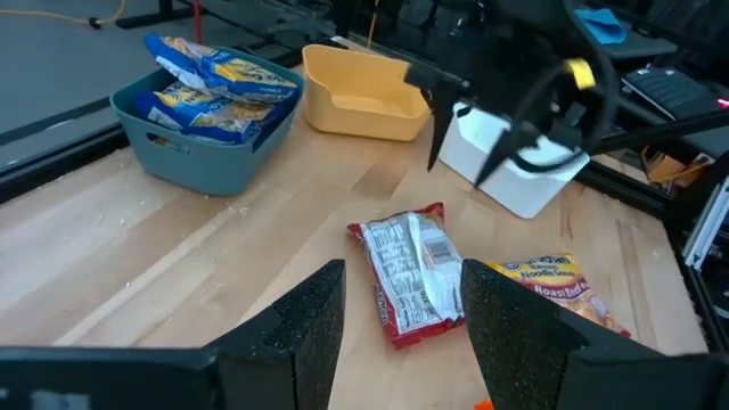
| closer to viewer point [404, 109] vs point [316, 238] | point [316, 238] |
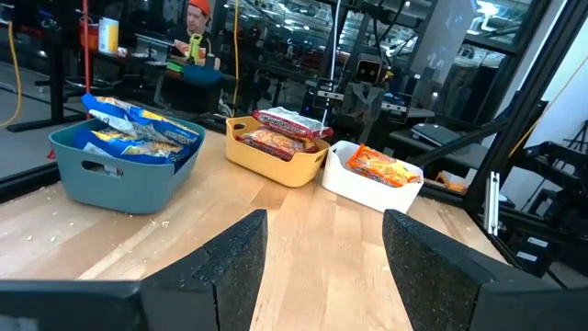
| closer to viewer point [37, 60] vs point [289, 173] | point [289, 173] |
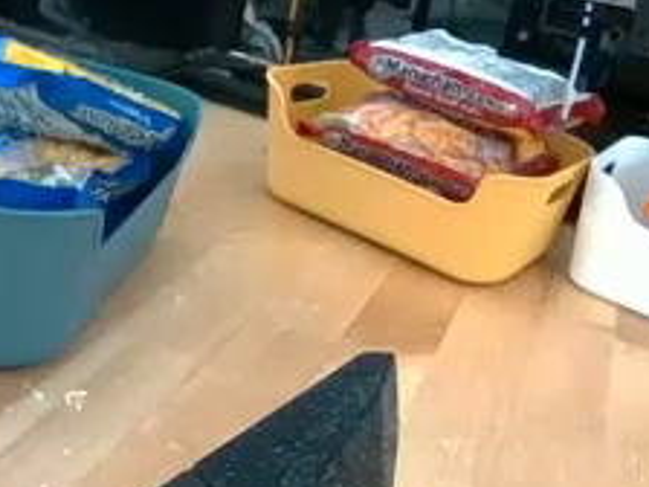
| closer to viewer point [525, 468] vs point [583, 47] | point [525, 468] |
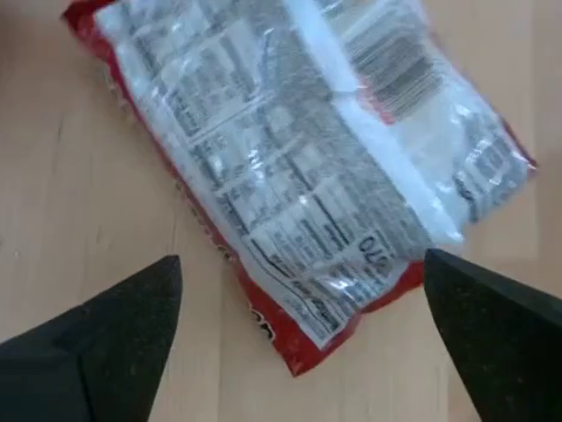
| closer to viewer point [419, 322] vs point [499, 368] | point [499, 368] |
